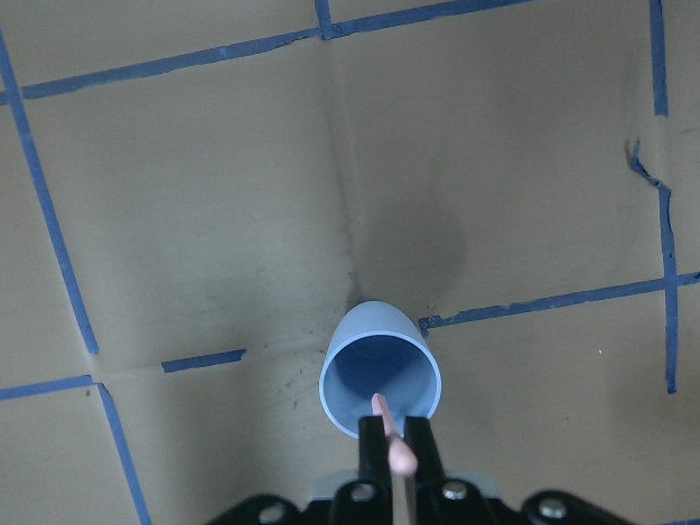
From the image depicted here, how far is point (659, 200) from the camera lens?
404 millimetres

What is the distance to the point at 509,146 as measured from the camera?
1.303 ft

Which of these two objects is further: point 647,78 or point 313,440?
point 313,440

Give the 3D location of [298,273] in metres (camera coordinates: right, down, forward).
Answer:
(-0.042, 0.009, 0.425)

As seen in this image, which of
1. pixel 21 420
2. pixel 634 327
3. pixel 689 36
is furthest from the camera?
pixel 21 420

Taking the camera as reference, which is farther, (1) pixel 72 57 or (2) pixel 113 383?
(2) pixel 113 383

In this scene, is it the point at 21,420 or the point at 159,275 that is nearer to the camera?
the point at 159,275

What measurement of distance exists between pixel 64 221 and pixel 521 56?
379 millimetres

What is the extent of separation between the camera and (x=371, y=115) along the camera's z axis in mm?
395

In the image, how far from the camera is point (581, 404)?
447mm

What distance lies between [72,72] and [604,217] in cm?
42.7

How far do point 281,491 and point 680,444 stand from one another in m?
0.36

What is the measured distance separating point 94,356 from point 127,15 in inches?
10.90

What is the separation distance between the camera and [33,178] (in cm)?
41.3

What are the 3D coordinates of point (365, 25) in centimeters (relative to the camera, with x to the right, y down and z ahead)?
(1.2, -17.5, 38.0)

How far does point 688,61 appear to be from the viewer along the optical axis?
37.9 centimetres

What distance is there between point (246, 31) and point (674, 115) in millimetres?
330

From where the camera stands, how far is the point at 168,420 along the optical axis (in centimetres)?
46.0

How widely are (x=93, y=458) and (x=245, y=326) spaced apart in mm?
192

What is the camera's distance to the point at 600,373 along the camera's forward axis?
1.441 ft

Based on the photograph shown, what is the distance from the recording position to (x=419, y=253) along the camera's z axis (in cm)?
41.9

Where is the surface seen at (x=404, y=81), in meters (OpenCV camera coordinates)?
(0.041, -0.137, 0.388)

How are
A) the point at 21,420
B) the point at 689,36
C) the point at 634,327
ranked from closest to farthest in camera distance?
1. the point at 689,36
2. the point at 634,327
3. the point at 21,420
